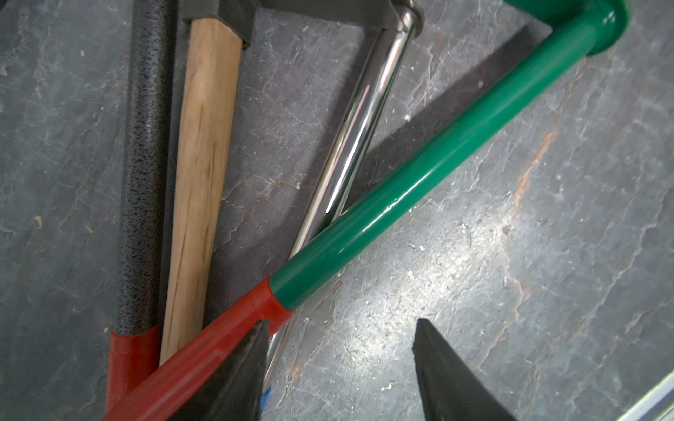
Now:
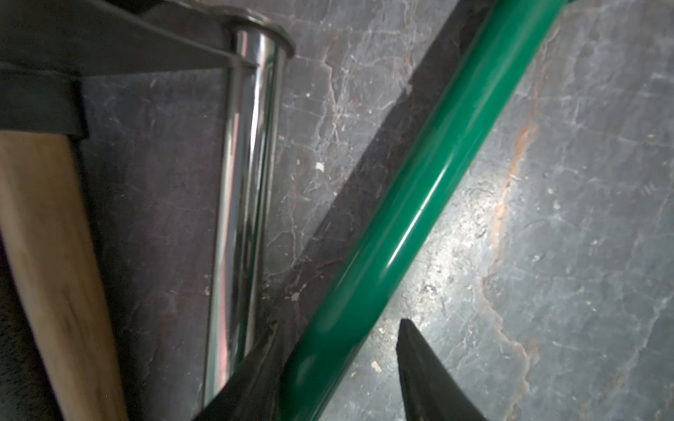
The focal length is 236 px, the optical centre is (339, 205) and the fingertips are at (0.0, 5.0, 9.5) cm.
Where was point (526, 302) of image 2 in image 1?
[528, 252]
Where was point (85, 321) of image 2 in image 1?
[216, 174]
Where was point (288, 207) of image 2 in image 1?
[377, 140]
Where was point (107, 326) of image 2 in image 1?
[221, 187]
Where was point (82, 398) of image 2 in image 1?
[198, 229]
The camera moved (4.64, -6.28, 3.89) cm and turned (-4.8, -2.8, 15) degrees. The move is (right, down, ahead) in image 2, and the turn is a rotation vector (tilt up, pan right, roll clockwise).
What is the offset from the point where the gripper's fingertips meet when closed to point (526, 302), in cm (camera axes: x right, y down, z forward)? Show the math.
In image 1: (528, 252)
Lens distortion: small
Corrected for the turn = (528, 252) rotated by (4.8, 2.8, -15) degrees = (550, 180)
Parallax in y = 180 - 302 = -122 px
Pixels from centre = 180 - 205 = -25 px
Depth = (focal length * move down - pixels from centre * move ahead) / parallax = (236 * (-6.28) - (-25) * 3.89) / (-122) = (-1482.08 - (-97.25)) / (-122) = -1384.83 / (-122) = 11.4 cm
Right of the camera ~ 9.1 cm
Down from the camera ~ 4.4 cm
Offset = (right, down, depth) - fingertips = (9.1, 4.4, 11.4) - (0.0, 5.0, 9.5) = (9.1, -0.6, 1.9) cm
Between the fingers? no
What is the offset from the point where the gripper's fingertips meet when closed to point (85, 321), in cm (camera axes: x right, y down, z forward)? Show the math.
In image 1: (216, 174)
Lens distortion: small
Corrected for the turn = (216, 174) rotated by (4.8, 2.8, -15) degrees = (223, 186)
Parallax in x = 223 - 85 = 138 px
Pixels from centre = 223 - 339 = -116 px
Depth = (focal length * move right - pixels from centre * move ahead) / parallax = (236 * 4.64 - (-116) * 3.89) / 138 = (1095.04 - (-451.24)) / 138 = 1546.28 / 138 = 11.2 cm
Right of the camera ~ -12.1 cm
Down from the camera ~ 5.2 cm
Offset = (right, down, depth) - fingertips = (-12.1, 5.2, 11.2) - (0.0, 5.0, 9.5) = (-12.1, 0.2, 1.7) cm
Between the fingers? no
